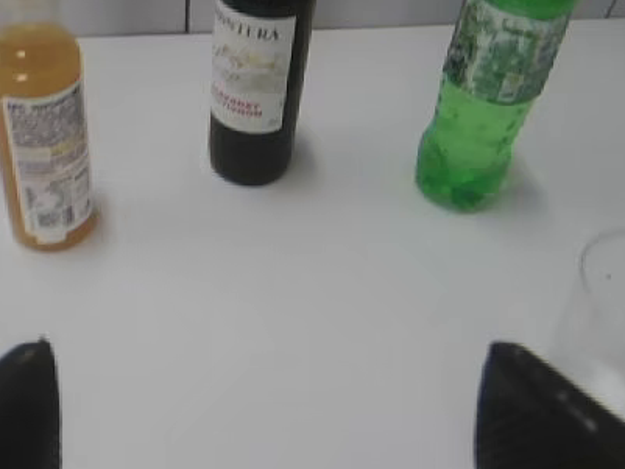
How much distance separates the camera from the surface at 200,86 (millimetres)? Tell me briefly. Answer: About 597 mm from the camera.
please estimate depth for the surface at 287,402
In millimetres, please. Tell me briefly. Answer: Close to 420 mm.
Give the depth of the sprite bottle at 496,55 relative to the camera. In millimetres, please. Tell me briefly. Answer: Estimated at 432 mm.
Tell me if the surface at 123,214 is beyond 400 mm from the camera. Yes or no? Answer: Yes
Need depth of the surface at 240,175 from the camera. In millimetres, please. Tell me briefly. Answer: Around 517 mm.
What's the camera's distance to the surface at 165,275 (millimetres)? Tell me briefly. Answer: It's 467 mm away.
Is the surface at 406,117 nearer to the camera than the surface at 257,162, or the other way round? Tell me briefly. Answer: The surface at 257,162 sits closer.
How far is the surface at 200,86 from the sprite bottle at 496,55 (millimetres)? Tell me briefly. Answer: 253 mm or so.
